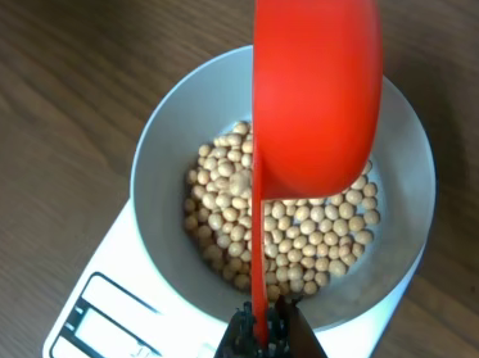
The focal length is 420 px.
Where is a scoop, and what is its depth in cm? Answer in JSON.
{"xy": [317, 36], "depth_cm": 9.0}
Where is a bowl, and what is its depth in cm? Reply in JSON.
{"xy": [206, 102], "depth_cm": 19.1}
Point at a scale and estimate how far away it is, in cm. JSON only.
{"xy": [132, 340], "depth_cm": 22.4}
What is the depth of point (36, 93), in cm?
29.1
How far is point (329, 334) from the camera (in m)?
0.209
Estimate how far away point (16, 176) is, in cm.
27.8
